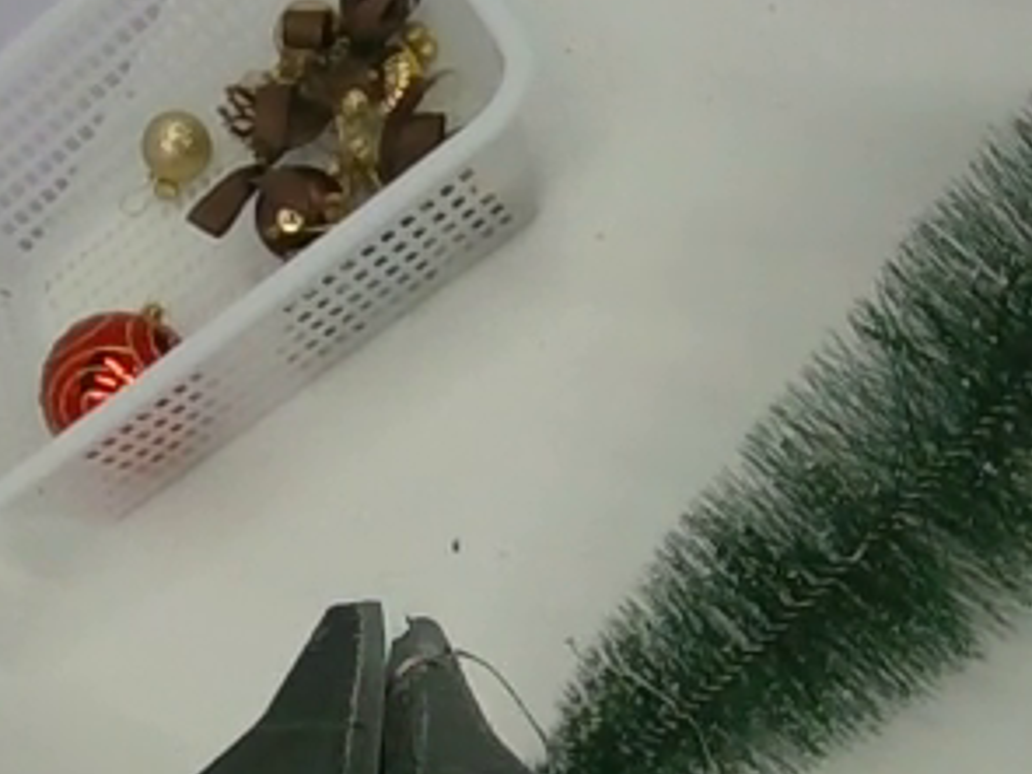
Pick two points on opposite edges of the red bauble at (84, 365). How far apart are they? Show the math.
Physical size ≈ 6.6 cm
Edges: (43, 394), (158, 314)
Size in pixels = √((158 − 43)² + (394 − 314)²) = 140 px
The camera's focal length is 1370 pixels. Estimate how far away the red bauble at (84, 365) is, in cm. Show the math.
Depth = focal length × physical size / size in pixels = 1370 × 6.6 / 140 = 64.6 cm
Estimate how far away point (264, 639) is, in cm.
63.0
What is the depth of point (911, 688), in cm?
47.9
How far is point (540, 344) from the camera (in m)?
0.614
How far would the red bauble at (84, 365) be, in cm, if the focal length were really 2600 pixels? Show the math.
Depth = focal length × physical size / size in pixels = 2600 × 6.6 / 140 = 122.6 cm
